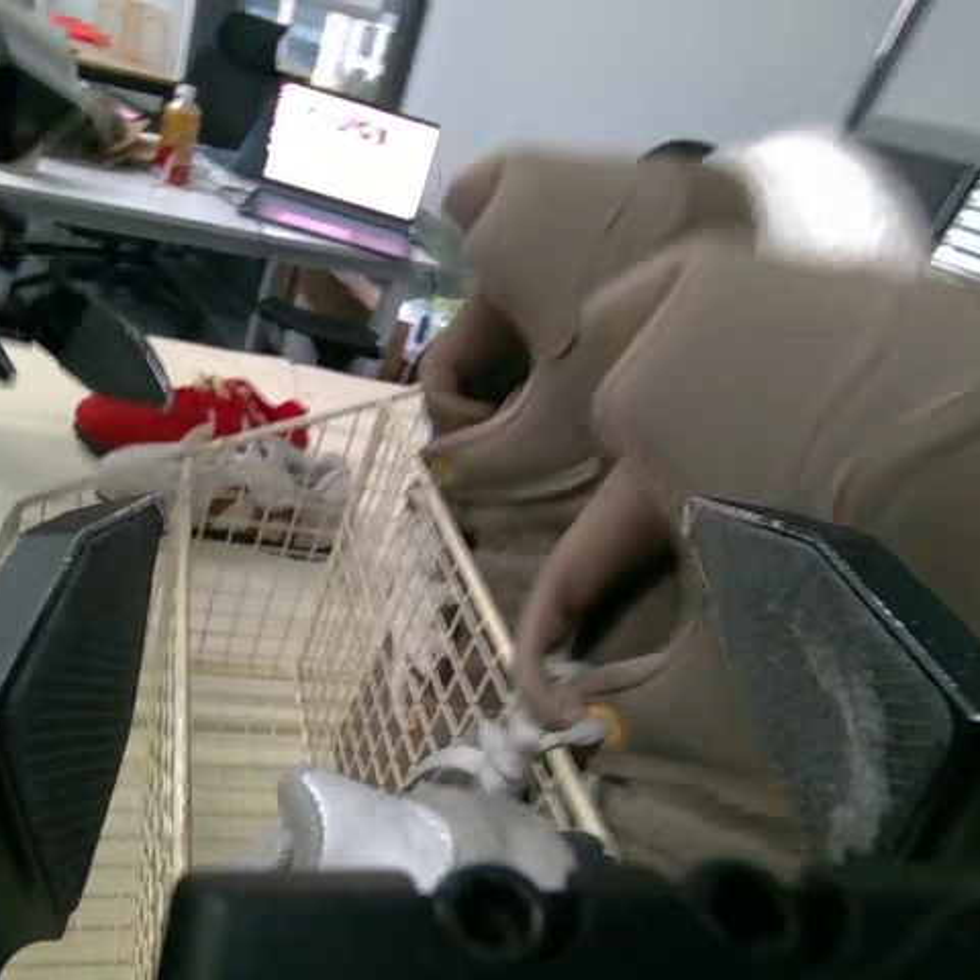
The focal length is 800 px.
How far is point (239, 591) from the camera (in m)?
0.46
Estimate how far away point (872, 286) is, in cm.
12.0
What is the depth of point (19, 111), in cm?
26.5
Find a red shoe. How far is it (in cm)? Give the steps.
Pixel: (237, 407)
Edges: (75, 429), (265, 398)
Span in the image = √((265 − 75)² + (429 − 398)²) = 193 px
Physical span ≈ 13.0 cm
Distance = focal length × physical span / span in the image = 800 × 13.0 / 193 = 53.9 cm
